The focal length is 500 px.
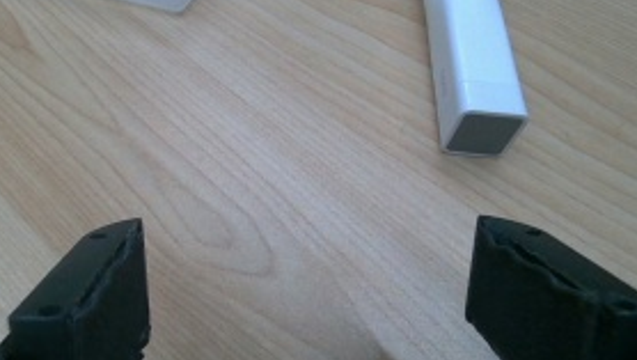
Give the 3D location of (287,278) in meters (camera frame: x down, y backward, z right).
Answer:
(0.026, -0.128, -0.008)

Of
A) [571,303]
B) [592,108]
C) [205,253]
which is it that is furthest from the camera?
[592,108]

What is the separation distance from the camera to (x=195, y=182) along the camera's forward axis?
5.58 inches

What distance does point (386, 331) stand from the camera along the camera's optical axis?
124 millimetres

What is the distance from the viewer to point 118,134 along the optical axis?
0.485 feet

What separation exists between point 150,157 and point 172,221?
0.93 inches

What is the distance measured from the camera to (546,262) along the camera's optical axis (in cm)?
7.9

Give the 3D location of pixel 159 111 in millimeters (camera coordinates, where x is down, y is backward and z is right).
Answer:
(-22, -155, -51)

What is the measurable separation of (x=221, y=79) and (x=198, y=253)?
6.6 centimetres

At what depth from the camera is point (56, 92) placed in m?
0.15

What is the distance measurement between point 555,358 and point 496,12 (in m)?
0.13

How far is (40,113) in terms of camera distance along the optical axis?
148 millimetres

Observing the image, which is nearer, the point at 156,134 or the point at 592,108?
the point at 156,134

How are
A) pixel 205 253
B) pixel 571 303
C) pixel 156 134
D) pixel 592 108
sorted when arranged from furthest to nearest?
pixel 592 108, pixel 156 134, pixel 205 253, pixel 571 303

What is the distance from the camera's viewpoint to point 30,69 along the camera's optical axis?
15.8 cm

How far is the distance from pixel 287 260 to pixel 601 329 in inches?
3.07

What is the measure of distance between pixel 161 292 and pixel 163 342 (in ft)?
0.04

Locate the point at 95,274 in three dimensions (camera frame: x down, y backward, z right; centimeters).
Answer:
(1.4, -7.0, -3.3)

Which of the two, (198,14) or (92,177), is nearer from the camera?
(92,177)

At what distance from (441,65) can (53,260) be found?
131mm

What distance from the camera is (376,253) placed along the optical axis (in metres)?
0.14

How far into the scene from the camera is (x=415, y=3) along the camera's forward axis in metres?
0.20

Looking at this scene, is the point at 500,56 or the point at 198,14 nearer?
the point at 500,56
